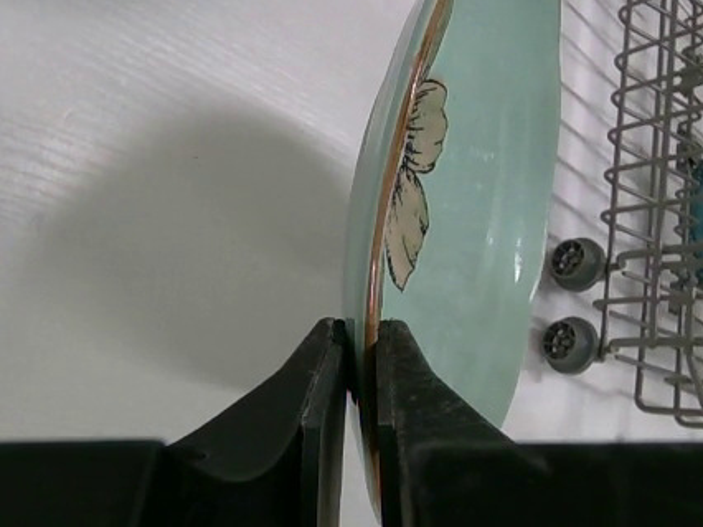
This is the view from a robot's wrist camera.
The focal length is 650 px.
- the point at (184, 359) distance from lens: 25.5 centimeters
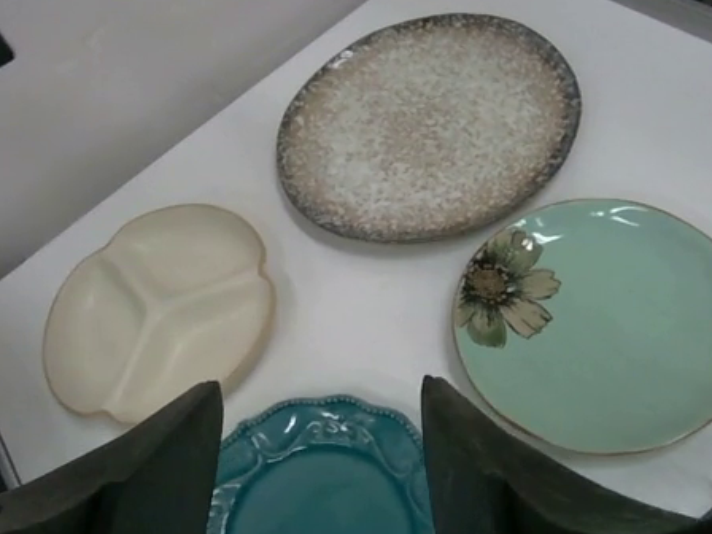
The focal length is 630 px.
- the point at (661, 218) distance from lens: 46.1 centimeters
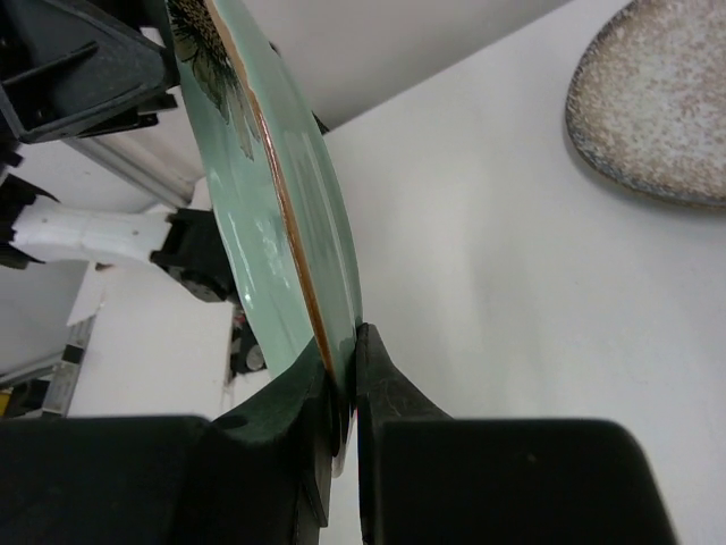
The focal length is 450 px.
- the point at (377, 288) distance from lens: 46.5 centimeters
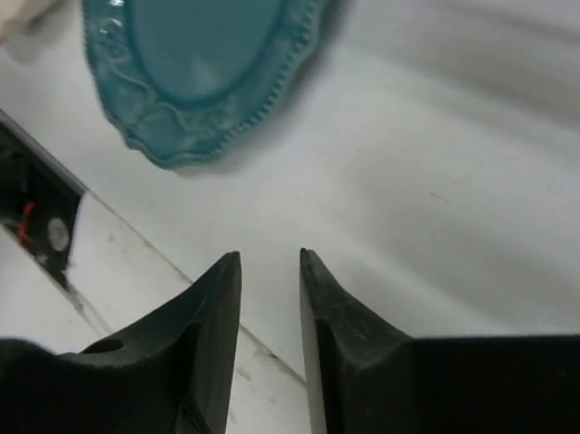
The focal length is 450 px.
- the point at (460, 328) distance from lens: 18.1 centimeters
